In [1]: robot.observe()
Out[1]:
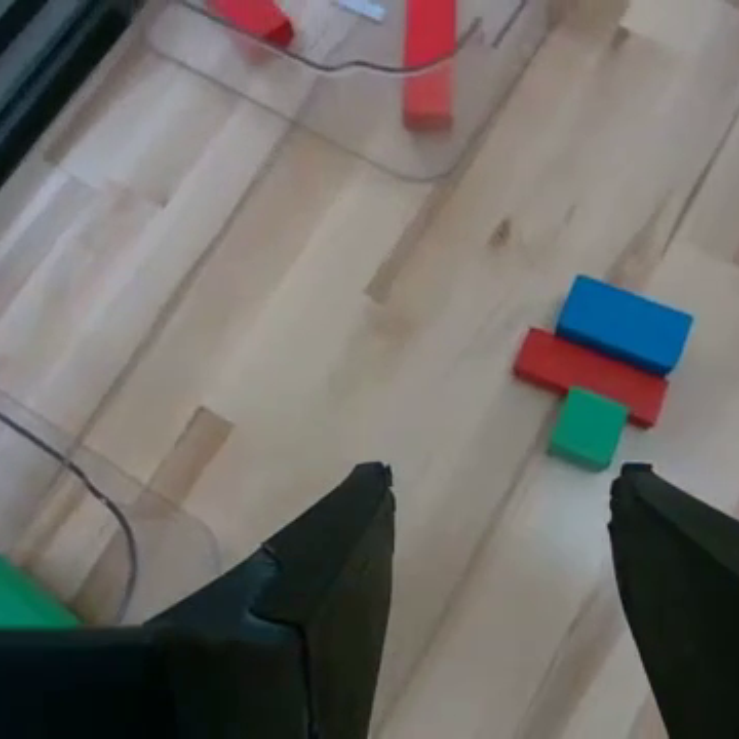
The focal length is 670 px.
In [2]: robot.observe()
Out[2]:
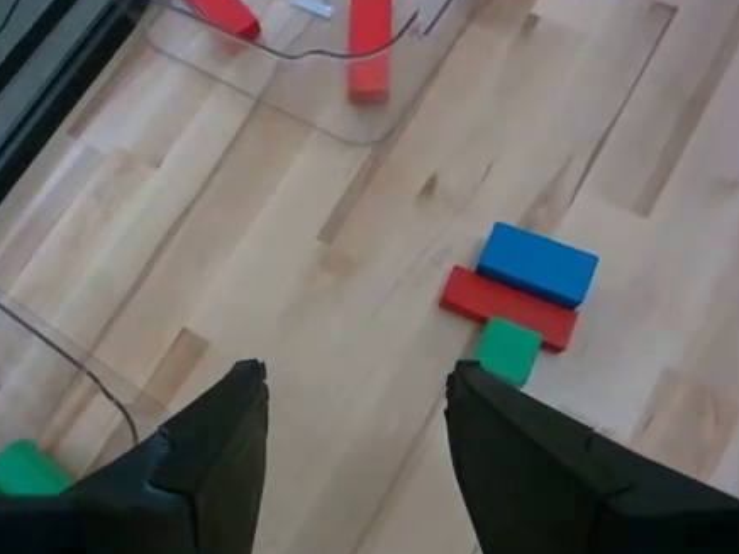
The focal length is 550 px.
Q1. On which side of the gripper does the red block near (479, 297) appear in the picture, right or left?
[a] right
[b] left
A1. a

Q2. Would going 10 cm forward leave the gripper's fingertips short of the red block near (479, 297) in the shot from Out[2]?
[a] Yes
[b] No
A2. a

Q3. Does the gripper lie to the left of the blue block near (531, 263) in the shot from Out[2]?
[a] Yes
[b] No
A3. a

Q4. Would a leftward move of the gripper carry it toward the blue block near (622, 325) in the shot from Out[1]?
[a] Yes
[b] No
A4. b

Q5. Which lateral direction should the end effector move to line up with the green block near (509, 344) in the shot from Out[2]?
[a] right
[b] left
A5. a

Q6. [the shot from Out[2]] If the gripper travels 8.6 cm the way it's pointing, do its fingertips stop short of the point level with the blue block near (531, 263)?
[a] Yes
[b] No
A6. a

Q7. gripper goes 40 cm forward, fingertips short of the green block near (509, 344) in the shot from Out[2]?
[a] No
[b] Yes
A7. a

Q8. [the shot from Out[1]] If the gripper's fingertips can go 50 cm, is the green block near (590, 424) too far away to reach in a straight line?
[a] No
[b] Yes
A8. a

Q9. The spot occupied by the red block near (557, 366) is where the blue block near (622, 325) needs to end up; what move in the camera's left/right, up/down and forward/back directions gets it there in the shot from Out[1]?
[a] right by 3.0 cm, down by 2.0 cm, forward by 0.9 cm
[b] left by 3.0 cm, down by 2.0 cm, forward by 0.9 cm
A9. b

